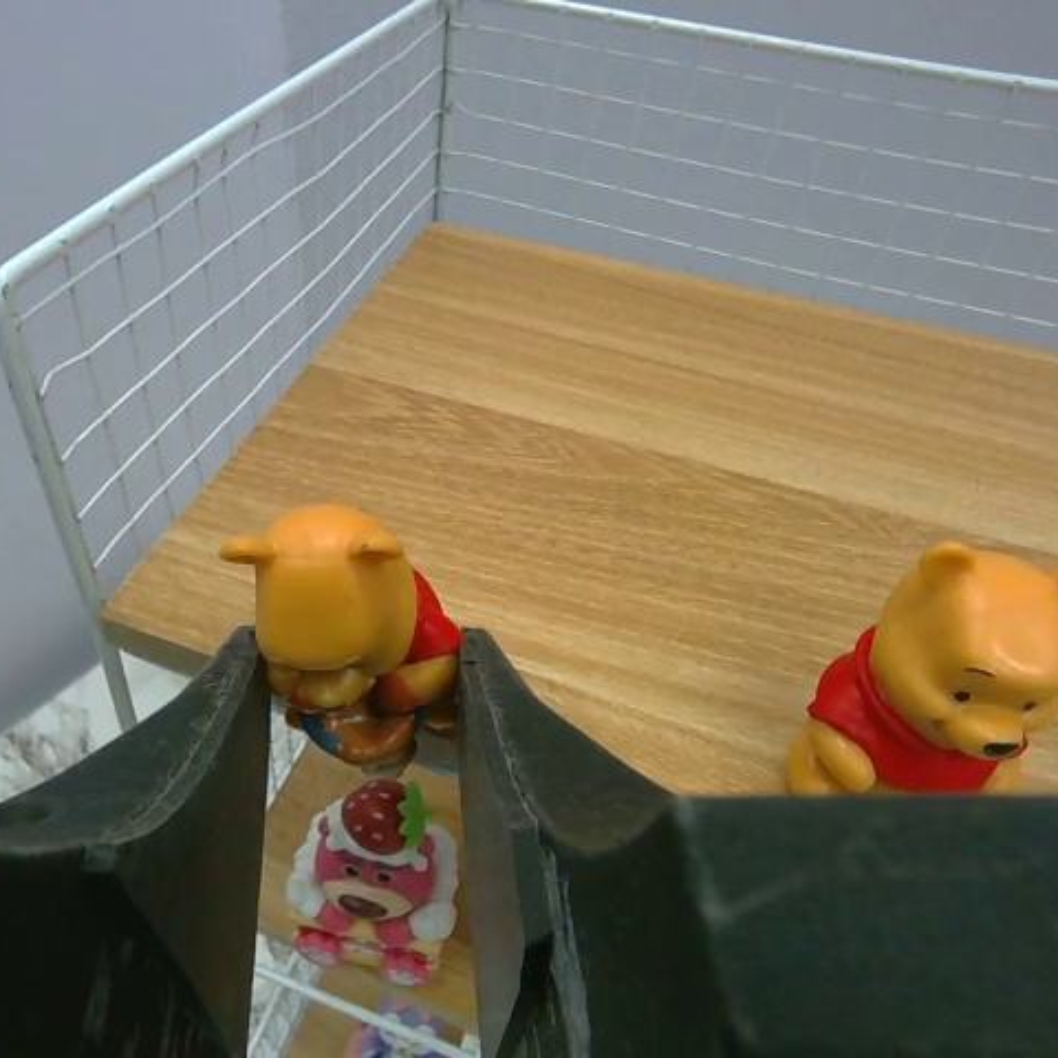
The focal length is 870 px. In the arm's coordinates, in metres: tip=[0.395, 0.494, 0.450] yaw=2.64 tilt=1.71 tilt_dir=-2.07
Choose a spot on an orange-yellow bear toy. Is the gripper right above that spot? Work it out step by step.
Orange-yellow bear toy: pixel (360, 644)
Spot straight below the gripper: (362, 1028)
Error right in the picture ≈ -0.001 m
Error up in the picture ≈ -0.022 m, ignoring height (the point only appears above the landing spot because of the viewpoint)
Picture right, in the arm's axes = (cos(yaw), sin(yaw)) = (cos(2.64), sin(2.64)) = (-0.877, 0.481)
Picture up, in the arm's axes = (-sin(yaw), cos(yaw)) = (-0.481, -0.877)
Move = error right × picture right + error up × picture up = -0.001 × (-0.877, 0.481) + (-0.022) × (-0.481, -0.877) = (0.011, 0.019) m
Goal = tip + move = (0.395, 0.494) + (0.011, 0.019) = (0.406, 0.513) m
Distance to move = √(0.011² + 0.019²) = 0.022 m
Lined up (within 0.02 m)? 0.022 ≥ 0.02, so no
